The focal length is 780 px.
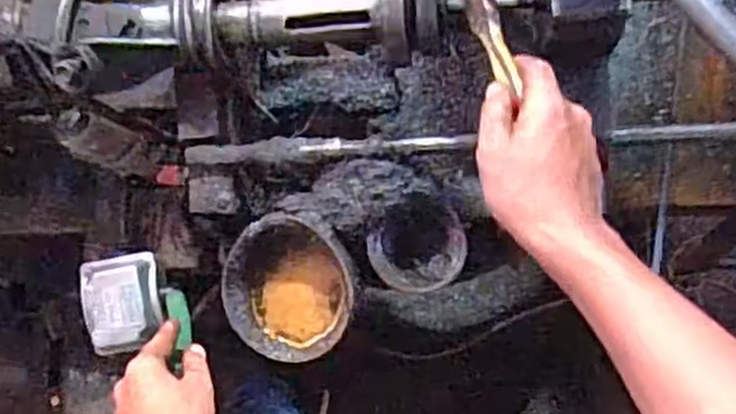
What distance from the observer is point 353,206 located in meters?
0.66

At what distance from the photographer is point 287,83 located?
78.7 cm

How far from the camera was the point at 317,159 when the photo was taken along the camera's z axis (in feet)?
2.17

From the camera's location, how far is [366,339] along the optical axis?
4.284ft

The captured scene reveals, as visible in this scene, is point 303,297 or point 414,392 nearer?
point 303,297

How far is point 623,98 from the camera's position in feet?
2.29

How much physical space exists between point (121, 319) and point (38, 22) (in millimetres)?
268

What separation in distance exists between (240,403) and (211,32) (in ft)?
2.61

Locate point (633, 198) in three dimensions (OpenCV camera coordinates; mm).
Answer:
(236, -7, 691)

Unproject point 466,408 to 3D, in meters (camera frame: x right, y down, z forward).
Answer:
(0.164, 0.337, 1.303)

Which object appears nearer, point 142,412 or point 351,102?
point 142,412

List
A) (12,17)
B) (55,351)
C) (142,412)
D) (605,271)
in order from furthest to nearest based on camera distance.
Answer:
(55,351) → (12,17) → (142,412) → (605,271)

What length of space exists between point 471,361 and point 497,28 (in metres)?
0.85

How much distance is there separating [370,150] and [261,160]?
0.313ft

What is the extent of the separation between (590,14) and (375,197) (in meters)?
0.23

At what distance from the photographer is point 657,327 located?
38.8 cm

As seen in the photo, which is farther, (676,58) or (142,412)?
(676,58)

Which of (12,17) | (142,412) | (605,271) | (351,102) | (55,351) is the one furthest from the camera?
(55,351)

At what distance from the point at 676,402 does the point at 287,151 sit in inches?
15.36

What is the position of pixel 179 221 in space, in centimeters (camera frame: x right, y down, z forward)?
(-18.3, 1.4, 75.3)

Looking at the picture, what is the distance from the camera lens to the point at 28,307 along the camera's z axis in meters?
1.25

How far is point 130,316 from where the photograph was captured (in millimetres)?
709

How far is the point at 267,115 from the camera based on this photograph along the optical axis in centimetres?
78.9
